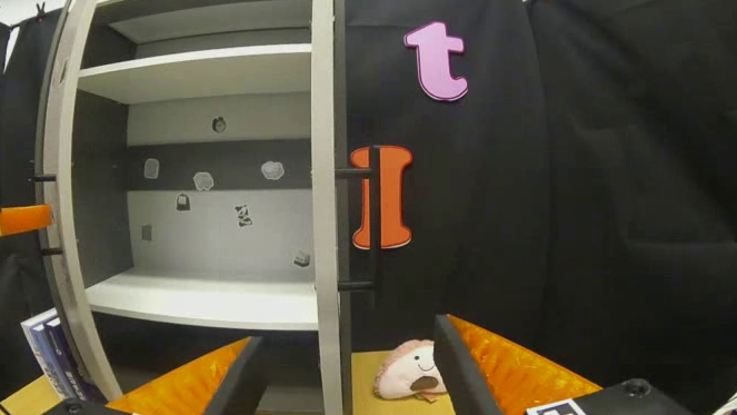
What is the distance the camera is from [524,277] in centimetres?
106.3

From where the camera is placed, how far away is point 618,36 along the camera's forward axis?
72.0 centimetres

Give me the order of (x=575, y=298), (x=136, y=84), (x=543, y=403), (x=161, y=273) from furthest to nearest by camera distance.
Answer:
(x=575, y=298)
(x=161, y=273)
(x=136, y=84)
(x=543, y=403)

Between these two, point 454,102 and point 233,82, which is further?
point 454,102

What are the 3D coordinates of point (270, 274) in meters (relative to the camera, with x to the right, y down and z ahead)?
(-0.239, 0.190, 0.847)

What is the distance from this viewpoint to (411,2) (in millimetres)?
977

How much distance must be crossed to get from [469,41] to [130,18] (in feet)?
3.168

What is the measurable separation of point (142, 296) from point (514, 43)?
1303 millimetres

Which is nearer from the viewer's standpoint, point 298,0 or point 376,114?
point 298,0

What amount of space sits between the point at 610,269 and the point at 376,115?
85.0 centimetres

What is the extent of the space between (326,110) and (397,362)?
80.8 centimetres

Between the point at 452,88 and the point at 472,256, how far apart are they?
1.910ft

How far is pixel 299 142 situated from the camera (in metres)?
0.812

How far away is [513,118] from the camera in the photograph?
3.332 feet

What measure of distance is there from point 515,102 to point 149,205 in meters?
1.104

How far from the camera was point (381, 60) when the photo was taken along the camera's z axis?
0.980 m

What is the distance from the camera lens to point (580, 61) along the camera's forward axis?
86.8cm

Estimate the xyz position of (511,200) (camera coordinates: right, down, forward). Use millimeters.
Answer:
(443, -18, 1041)

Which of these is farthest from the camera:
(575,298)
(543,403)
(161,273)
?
(575,298)

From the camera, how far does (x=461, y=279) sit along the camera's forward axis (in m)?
1.072

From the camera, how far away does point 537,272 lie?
1058mm

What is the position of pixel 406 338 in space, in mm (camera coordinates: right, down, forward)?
(129, 493, 1108)

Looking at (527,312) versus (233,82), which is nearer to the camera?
(233,82)
